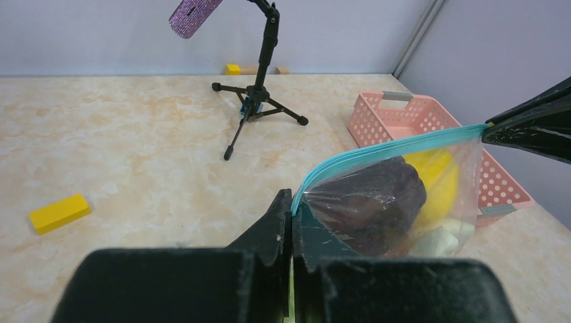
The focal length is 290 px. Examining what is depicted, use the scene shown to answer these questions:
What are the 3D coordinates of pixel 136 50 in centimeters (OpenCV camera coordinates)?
(-28.8, -20.9, 54.0)

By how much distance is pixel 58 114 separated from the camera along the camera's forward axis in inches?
16.75

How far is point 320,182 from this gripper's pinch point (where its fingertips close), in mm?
21

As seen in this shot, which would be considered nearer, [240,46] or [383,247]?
[383,247]

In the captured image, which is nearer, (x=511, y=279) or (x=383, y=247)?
(x=383, y=247)

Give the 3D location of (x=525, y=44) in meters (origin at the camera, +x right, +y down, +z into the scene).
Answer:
(0.534, -0.267, 0.652)

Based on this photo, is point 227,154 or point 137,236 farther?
point 227,154

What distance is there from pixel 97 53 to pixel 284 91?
359mm

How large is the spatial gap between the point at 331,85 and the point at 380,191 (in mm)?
585

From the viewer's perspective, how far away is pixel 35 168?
35.8 cm

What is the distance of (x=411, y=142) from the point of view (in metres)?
0.19

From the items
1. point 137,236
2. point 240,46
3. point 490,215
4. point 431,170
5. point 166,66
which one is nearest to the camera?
point 431,170

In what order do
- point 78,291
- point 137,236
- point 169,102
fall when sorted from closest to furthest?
point 78,291, point 137,236, point 169,102

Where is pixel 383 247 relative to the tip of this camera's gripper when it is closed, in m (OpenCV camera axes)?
(0.063, 0.039, 0.047)

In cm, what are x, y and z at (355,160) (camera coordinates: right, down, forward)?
(3.7, -0.1, 16.6)

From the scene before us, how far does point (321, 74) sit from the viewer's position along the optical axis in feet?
2.49

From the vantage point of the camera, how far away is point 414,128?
2.246ft

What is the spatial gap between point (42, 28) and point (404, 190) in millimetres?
579

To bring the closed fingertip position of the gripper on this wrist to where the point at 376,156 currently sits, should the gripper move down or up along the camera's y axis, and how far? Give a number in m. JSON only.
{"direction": "up", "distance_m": 0.022}

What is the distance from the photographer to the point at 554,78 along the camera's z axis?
0.62m

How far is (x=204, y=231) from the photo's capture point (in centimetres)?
36.5

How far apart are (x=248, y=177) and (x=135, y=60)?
337mm

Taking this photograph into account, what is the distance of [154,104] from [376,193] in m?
0.44

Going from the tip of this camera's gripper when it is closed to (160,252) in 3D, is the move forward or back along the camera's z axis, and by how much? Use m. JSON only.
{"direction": "back", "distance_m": 0.115}

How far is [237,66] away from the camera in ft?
2.15

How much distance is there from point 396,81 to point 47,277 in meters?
0.89

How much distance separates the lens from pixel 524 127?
9.33 inches
